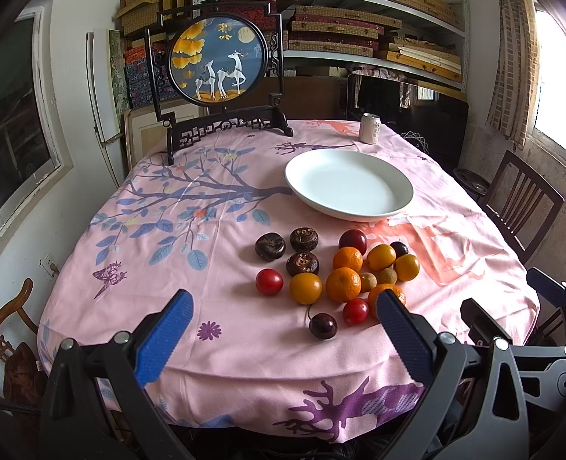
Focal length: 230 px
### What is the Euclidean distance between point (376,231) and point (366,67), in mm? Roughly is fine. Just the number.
1371

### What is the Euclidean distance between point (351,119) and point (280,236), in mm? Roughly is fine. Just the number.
1208

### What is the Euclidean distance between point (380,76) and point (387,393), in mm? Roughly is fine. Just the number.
1596

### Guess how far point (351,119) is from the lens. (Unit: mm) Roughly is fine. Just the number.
1216

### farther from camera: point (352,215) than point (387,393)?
Yes.

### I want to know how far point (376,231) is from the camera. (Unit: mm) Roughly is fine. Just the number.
347

